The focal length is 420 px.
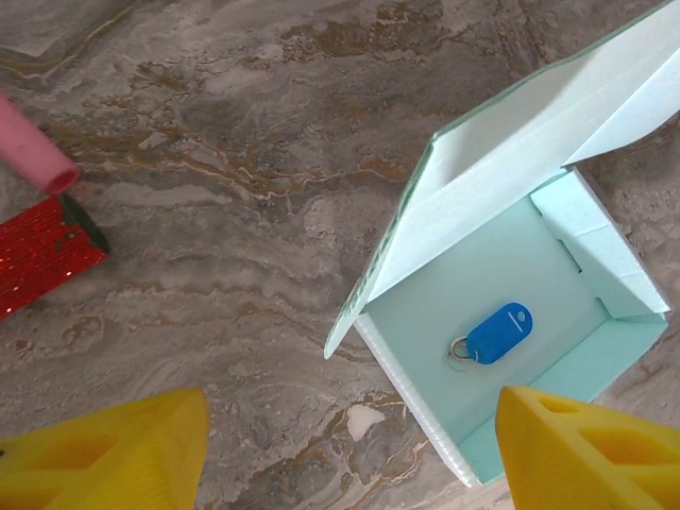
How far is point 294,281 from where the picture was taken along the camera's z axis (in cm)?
24.6

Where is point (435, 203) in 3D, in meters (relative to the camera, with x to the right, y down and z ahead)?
(0.025, -0.015, 0.116)

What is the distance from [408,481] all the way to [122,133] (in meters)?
0.26

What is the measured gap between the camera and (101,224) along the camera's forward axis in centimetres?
23.3

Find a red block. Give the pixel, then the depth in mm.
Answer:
(43, 250), 193 mm

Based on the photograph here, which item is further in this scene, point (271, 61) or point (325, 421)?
point (271, 61)

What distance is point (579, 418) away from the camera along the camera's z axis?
0.07 m

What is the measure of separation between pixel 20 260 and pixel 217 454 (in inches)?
5.37

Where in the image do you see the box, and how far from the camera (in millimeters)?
[531,267], 270 millimeters

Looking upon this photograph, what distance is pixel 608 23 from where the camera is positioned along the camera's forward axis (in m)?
0.32

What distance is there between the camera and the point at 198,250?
0.24 meters

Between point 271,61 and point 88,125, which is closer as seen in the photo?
point 88,125

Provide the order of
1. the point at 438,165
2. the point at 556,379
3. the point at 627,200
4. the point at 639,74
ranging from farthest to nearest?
the point at 627,200 > the point at 556,379 > the point at 639,74 > the point at 438,165

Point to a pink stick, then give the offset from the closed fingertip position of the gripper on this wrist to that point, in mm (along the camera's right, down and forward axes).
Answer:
[32,143], offset (-164, -93, 121)

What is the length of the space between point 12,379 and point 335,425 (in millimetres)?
171

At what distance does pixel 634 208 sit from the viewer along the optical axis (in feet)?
0.96

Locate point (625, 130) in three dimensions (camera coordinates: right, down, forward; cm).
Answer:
(15.0, -6.7, 22.1)

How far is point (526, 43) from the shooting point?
302 mm

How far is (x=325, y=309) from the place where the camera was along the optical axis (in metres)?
0.25

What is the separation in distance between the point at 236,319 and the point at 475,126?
0.619ft

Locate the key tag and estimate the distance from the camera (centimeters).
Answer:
(498,333), 25.0 centimeters
